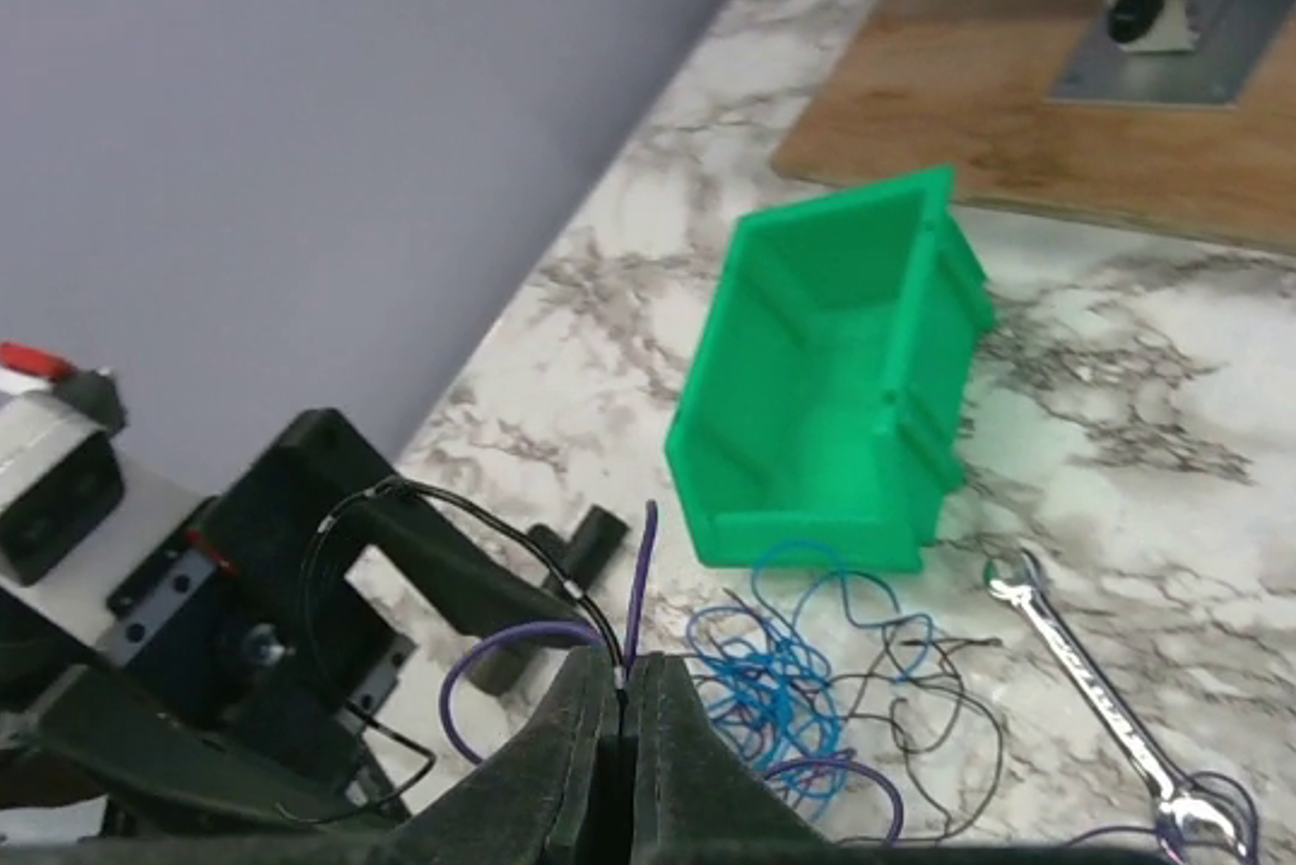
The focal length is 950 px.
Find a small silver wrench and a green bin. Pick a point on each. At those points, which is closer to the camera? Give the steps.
Small silver wrench: at (1186, 805), depth ≈ 33.1 cm
Green bin: at (817, 418), depth ≈ 51.2 cm
Depths: 33.1 < 51.2
Closer to the camera: small silver wrench
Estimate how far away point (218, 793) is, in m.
0.256
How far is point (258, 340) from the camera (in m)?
0.720
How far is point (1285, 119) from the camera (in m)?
0.411
